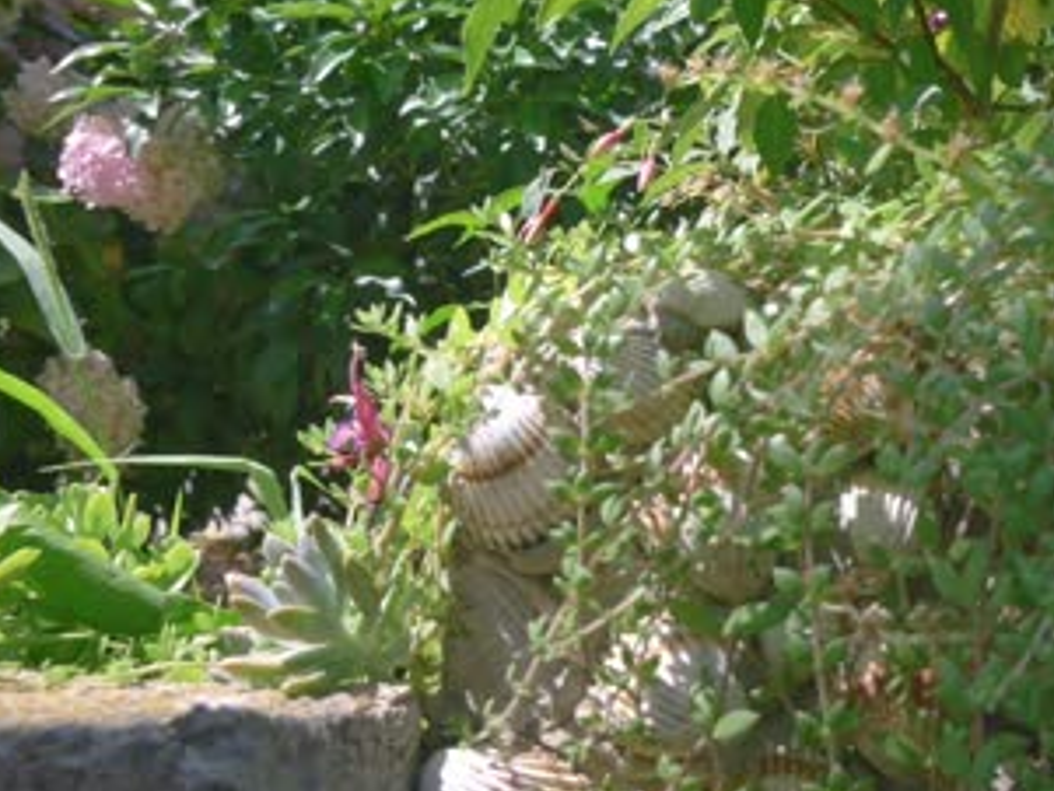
### Edge to edge, how wide is the green foliage at x=323, y=614?
9 cm

### Determine whether the seashell at x=502, y=649 is narrower than 10 cm.
yep

### which one is more distant the green leaf at x=33, y=274 or the white flower cluster at x=141, y=173
the white flower cluster

### The white flower cluster at x=141, y=173 — how long is it?
12 cm

### The seashell at x=502, y=649 and the white flower cluster at x=141, y=173: distance?
123 cm

### Guess how far the green foliage at x=323, y=614 is from the lens.
154 cm

